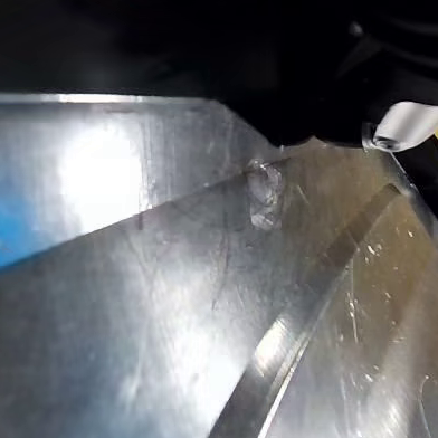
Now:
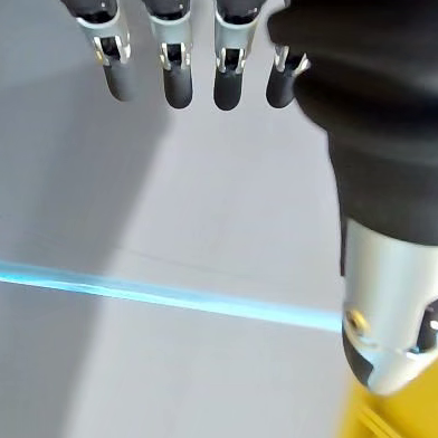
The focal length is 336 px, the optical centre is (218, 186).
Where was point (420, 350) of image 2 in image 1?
moved
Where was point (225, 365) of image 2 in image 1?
out of view
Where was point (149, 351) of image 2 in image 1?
out of view
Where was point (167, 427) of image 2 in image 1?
out of view
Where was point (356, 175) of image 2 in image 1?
on the gripper
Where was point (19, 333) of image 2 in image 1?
out of view
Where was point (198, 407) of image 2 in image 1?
out of view
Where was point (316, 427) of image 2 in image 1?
out of view
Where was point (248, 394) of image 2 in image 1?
out of view
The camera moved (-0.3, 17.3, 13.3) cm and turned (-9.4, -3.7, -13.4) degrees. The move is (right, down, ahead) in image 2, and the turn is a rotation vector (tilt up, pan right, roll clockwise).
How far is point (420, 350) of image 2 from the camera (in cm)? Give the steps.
Match in image 1: it moved, so can't triangulate
Depth: about 7.5 cm
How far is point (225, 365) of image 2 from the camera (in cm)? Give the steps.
Match in image 1: out of view, so can't triangulate
Depth: about 74.6 cm
